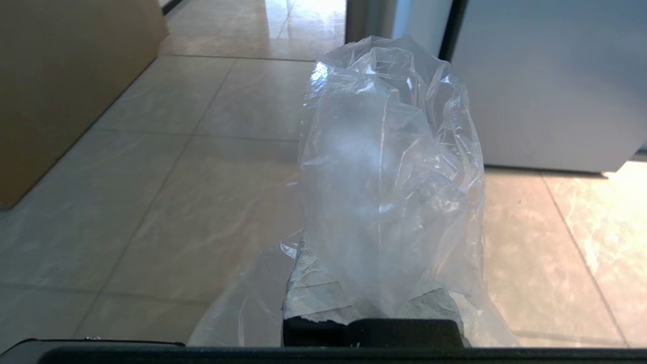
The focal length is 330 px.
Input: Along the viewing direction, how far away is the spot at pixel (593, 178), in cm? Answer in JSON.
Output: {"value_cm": 105.8}
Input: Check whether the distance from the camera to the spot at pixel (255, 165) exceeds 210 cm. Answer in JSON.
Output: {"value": false}
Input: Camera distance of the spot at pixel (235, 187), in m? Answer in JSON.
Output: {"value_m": 1.014}
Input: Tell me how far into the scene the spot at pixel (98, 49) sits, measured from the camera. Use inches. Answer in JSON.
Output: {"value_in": 48.5}
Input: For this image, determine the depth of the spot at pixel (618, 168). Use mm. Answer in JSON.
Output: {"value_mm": 1036}
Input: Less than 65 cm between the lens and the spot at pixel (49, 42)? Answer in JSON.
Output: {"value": false}
